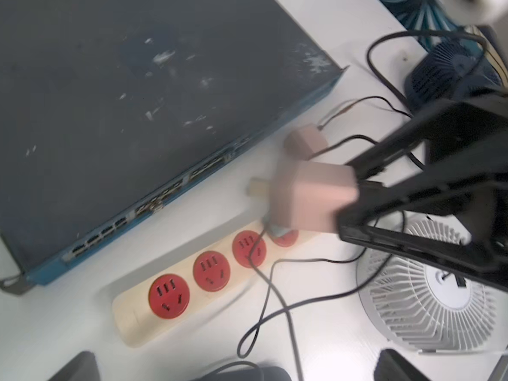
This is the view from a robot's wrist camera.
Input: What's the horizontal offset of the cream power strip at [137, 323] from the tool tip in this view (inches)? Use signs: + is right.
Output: -3.4
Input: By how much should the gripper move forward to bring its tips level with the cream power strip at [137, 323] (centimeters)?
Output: 11.6
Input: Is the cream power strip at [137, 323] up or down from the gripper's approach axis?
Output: down
